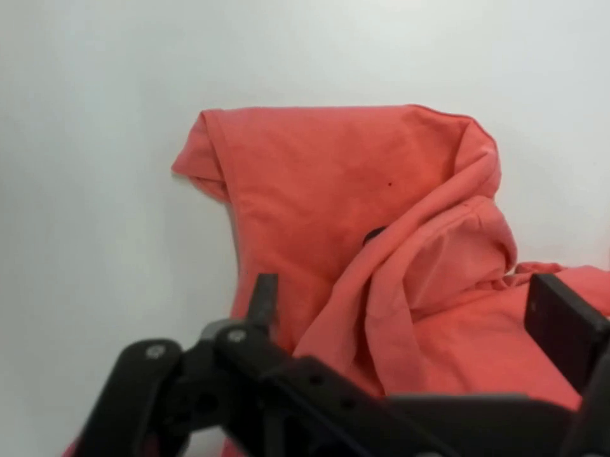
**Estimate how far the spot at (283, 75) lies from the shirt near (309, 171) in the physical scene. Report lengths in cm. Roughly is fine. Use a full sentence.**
The shirt near (309, 171) and the spot at (283, 75) are 6 centimetres apart.

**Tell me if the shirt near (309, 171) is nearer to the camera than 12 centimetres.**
nope

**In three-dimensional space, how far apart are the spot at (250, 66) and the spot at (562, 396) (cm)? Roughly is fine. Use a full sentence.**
The spot at (250, 66) and the spot at (562, 396) sit about 25 centimetres from each other.

